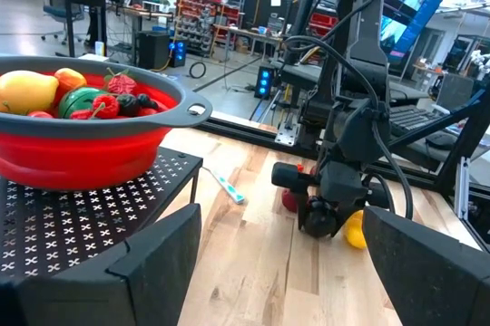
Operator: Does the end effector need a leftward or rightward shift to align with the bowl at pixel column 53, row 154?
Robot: Left for the bowl at pixel column 53, row 154.
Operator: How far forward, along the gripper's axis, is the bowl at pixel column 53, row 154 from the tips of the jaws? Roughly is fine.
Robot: Around 9 cm forward.
